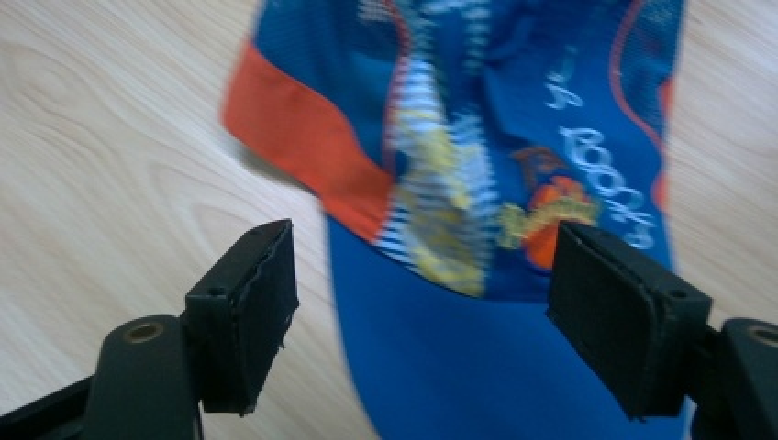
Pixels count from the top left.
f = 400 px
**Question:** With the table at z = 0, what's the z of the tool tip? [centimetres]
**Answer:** about 6.2 centimetres

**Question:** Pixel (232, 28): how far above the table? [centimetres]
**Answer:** about 0.0 centimetres

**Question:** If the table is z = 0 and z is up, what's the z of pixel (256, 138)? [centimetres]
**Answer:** about 2.0 centimetres

